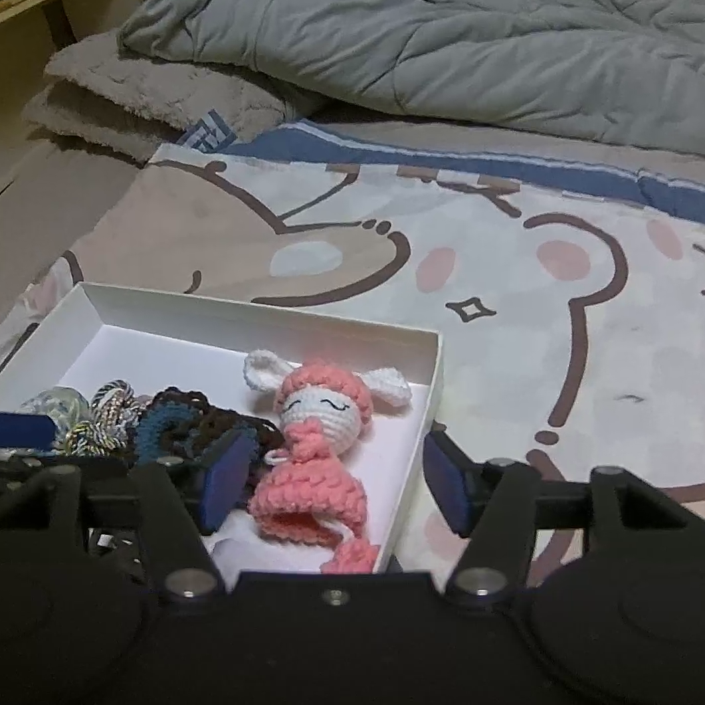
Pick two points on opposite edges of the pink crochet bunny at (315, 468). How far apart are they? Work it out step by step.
Real span ~ 9.8 cm
Edge pixels: (305, 542), (330, 365)
Span in the image = sqrt((330 - 305)**2 + (542 - 365)**2) = 179 px
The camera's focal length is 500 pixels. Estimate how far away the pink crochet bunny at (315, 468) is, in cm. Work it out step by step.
Depth = focal length * real span / span in the image = 500 * 9.8 / 179 = 27.4 cm
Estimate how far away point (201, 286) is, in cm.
43.3
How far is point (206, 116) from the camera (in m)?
0.589
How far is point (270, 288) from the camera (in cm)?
41.3
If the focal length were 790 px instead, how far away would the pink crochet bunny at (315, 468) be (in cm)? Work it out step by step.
Depth = focal length * real span / span in the image = 790 * 9.8 / 179 = 43.3 cm
